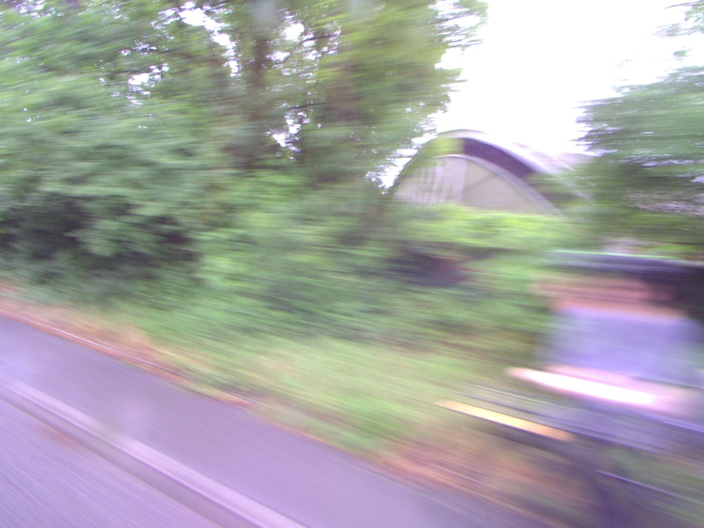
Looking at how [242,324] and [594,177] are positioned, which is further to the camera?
[242,324]

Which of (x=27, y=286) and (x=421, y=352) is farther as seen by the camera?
(x=27, y=286)

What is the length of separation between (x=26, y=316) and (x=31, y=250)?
114 inches

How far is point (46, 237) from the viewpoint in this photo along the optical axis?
9426mm

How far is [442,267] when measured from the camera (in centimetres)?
683

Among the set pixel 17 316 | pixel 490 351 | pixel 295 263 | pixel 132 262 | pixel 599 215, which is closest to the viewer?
pixel 599 215

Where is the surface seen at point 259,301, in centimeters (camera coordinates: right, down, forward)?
(-122, 49, 589)

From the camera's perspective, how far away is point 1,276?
30.7 ft

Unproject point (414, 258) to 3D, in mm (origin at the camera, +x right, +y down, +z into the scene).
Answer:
(1024, -87, 7040)

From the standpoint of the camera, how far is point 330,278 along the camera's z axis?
611cm

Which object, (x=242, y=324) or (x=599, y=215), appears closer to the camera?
(x=599, y=215)

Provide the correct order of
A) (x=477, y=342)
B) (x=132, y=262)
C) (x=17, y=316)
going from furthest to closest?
(x=132, y=262), (x=17, y=316), (x=477, y=342)

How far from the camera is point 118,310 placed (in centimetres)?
684

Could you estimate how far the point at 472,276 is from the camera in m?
6.57

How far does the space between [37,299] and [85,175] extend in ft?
8.37

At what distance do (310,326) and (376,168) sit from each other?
7.33ft

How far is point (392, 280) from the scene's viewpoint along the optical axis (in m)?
6.55

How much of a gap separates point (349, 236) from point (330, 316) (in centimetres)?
249

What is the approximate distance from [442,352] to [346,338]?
121 cm

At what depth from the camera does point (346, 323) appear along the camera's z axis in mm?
5284

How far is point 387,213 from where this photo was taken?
25.7 feet

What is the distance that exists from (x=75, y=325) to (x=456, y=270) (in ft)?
18.4

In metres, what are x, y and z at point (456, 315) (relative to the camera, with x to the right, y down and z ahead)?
(1.39, 0.66, 5.70)
